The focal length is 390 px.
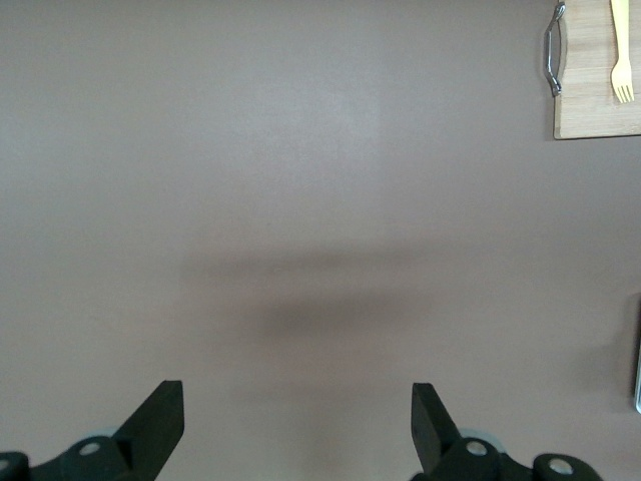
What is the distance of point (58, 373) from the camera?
61.8cm

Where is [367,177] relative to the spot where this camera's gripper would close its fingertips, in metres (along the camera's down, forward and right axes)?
(-0.160, 0.405, 0.074)

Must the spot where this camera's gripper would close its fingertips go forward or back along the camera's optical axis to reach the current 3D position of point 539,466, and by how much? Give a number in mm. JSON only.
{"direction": "back", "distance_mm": 68}

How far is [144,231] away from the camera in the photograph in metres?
0.580

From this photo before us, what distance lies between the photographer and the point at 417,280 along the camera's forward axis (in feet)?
1.956

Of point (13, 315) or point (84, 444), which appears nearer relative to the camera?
point (84, 444)

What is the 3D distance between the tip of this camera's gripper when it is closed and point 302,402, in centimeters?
50.4

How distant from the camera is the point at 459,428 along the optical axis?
0.639 m

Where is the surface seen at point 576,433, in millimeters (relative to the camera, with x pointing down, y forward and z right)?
(314, 642, 422)

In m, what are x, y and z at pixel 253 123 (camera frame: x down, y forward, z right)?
(-0.173, 0.554, -0.100)

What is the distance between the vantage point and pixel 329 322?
60.7 cm

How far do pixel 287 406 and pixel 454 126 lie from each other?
0.504m

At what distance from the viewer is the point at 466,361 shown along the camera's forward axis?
0.619 m

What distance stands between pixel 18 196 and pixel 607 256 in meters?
0.893

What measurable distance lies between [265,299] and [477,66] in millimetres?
457

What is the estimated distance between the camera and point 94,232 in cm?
57.9

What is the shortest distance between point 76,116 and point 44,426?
0.501m

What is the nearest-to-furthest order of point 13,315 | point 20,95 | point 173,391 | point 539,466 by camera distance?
point 539,466 < point 173,391 < point 20,95 < point 13,315

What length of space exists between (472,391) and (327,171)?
0.423 m

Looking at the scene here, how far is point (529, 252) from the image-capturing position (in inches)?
23.25

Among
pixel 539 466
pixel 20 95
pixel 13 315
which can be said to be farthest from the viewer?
pixel 13 315

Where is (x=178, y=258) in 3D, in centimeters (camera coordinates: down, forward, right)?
(2.0, 58.7, -21.9)

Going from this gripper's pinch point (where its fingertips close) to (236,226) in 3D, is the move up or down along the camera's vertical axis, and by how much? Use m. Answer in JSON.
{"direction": "up", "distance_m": 0.089}

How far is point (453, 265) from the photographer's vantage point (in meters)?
0.593

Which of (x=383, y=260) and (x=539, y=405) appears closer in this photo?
(x=383, y=260)

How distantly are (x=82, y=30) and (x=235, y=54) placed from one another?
213mm

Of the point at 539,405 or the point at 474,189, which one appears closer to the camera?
the point at 474,189
